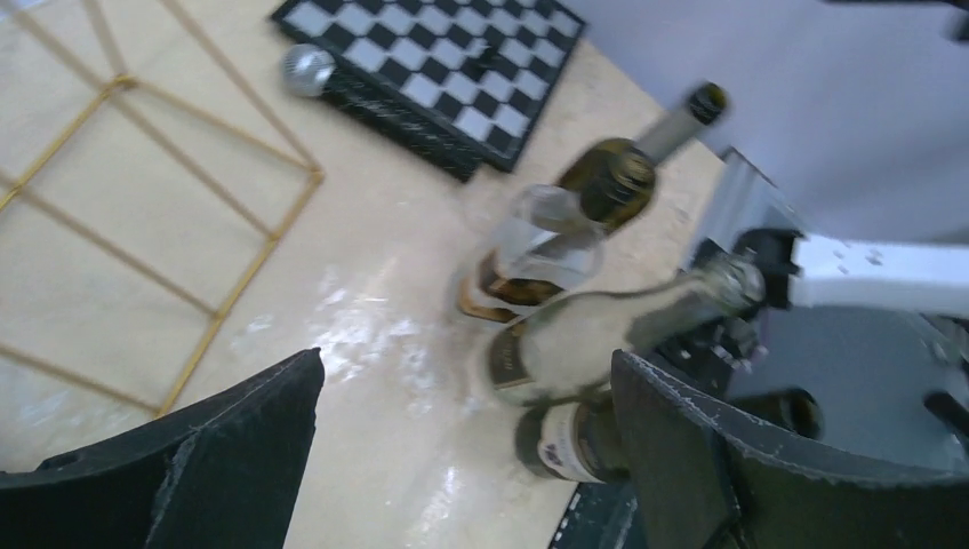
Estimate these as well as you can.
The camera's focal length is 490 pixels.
forward reach from fingertips to the wine bottle at (550, 353) - 13.1 cm
the wine bottle at (550, 353) horizontal offset from tool tip - 5.4 cm to the right
